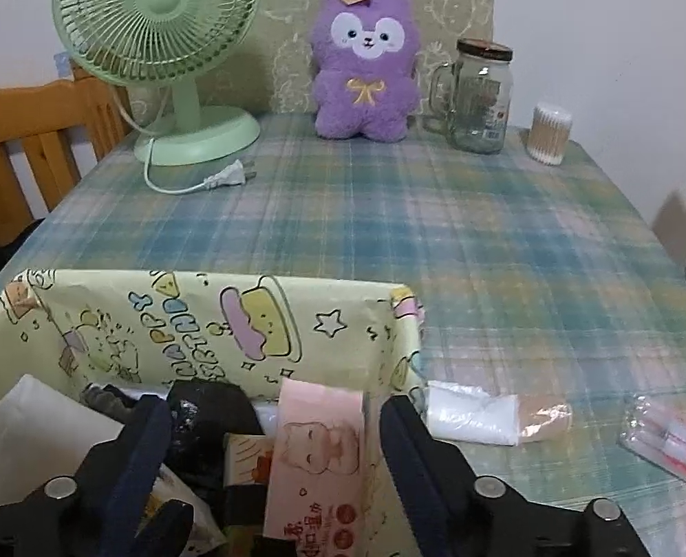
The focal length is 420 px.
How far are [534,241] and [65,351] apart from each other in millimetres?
386

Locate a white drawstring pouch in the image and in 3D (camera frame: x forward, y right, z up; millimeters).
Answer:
[50,435], at (122, -107, -59)

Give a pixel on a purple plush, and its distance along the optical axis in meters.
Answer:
[363,71], 0.471 meters

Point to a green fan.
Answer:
(160, 23)

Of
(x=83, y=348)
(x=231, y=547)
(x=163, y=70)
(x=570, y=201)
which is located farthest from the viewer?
(x=570, y=201)

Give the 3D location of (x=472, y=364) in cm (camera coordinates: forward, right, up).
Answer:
(26.6, 8.6, -5.5)

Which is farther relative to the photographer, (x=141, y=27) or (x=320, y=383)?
(x=141, y=27)

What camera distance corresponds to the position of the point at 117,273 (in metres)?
0.172

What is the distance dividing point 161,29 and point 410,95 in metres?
0.308

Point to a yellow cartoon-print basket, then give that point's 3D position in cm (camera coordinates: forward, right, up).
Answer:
(346,318), at (17.8, 0.2, -1.7)

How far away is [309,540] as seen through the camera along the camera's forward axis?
0.141 meters

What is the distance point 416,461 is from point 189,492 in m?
0.098

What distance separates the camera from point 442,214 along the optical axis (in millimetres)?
398

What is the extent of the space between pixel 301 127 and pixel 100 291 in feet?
1.457

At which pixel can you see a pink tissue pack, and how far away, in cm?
(318,483), 15.8 cm

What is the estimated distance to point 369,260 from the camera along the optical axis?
342 millimetres

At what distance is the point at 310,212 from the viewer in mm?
393

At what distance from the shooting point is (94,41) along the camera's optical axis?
318 mm

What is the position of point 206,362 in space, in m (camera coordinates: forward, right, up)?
(0.198, -0.067, -0.042)

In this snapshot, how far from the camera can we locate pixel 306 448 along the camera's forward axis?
0.167 m

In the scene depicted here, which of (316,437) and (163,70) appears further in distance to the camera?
(163,70)

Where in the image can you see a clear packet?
[680, 442]

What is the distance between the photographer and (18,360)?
16.2cm
